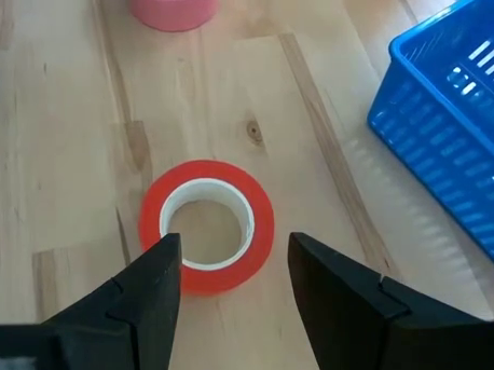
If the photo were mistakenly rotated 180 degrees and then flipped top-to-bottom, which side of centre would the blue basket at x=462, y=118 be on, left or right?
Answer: left
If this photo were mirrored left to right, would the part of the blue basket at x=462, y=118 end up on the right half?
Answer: no
